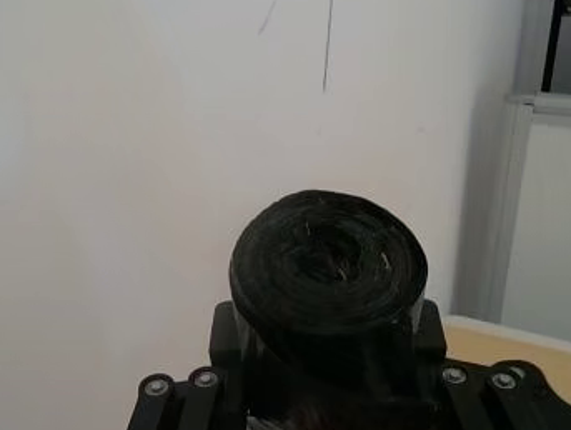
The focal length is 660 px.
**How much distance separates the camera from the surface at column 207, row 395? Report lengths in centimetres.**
approximately 15.3 cm

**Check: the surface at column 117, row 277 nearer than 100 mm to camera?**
no

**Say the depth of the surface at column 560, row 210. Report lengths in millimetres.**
approximately 983 mm

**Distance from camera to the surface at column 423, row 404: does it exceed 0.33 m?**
no

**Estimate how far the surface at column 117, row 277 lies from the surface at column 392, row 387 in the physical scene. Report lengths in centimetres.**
approximately 16.4 cm

